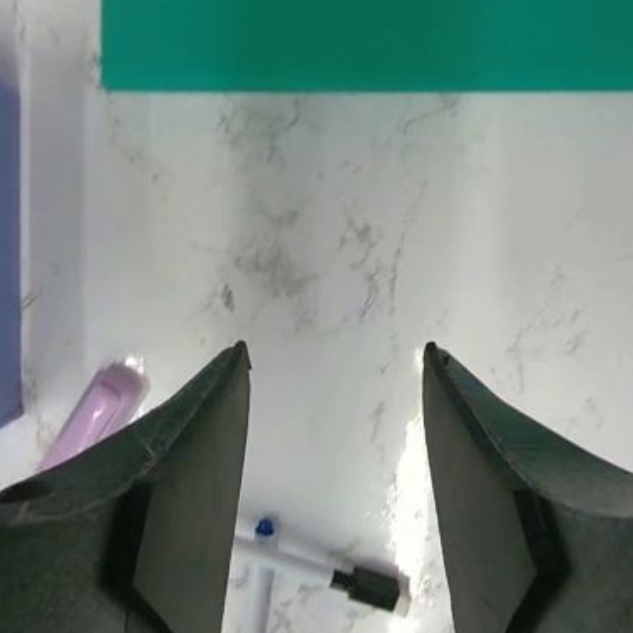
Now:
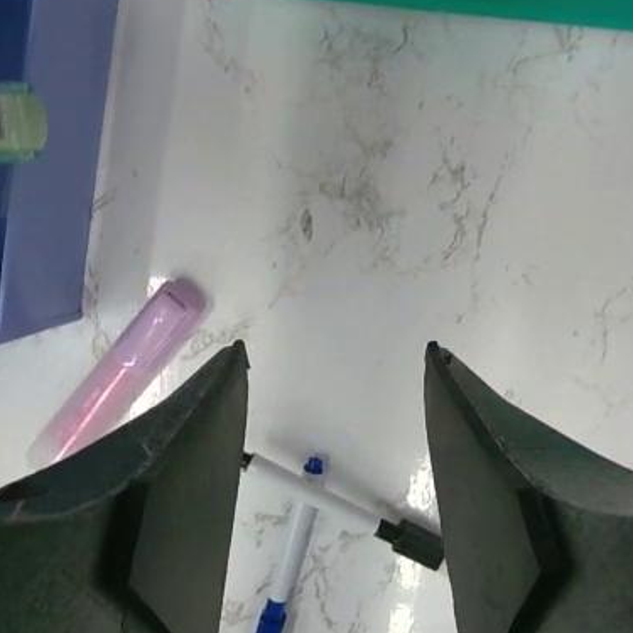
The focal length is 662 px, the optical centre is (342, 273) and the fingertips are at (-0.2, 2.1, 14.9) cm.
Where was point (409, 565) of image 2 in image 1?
[367, 610]
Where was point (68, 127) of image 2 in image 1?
out of view
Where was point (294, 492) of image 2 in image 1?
[249, 556]
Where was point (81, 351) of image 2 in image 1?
[27, 447]
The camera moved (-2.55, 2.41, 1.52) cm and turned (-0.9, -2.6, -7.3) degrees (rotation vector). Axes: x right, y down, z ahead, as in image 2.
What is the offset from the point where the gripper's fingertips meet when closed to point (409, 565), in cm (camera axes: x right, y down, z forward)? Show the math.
In image 1: (367, 610)
Lens distortion: small
Corrected for the turn = (367, 610) rotated by (0.9, 2.6, 7.3) degrees = (355, 600)
Disparity in x = 355 - 409 = -54 px
Pixels from centre = 355 - 342 = 13 px
Depth = (focal length × move right - pixels from centre × move ahead) / disparity = (662 × (-2.55) - 13 × 1.52) / (-54) = (-1688.1 - 19.76) / (-54) = -1707.86 / (-54) = 31.6 cm
Right of the camera = (x - centre x) × depth / focal length = (409 - 342) × 31.6 / 662 = 3.2 cm
Down from the camera = (y - centre y) × depth / focal length = (565 - 273) × 31.6 / 662 = 13.9 cm
From the fingertips = (right, down, depth) - fingertips = (3.2, 13.9, 31.6) - (-0.2, 2.1, 14.9) = (3.4, 11.8, 16.7) cm
If I closed now, would that point be between the fingertips? no
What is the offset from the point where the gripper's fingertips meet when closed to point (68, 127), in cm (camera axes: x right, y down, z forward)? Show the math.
In image 1: out of view, so can't triangulate
Depth by eye ≈ 28.6 cm
Right of the camera = (x - centre x) × depth / focal length = (68 - 342) × 28.6 / 662 = -11.8 cm
Down from the camera = (y - centre y) × depth / focal length = (127 - 273) × 28.6 / 662 = -6.3 cm
From the fingertips = (right, down, depth) - fingertips = (-11.8, -6.3, 28.6) - (-0.2, 2.1, 14.9) = (-11.6, -8.4, 13.7) cm
If I closed now, would that point be between the fingertips? no
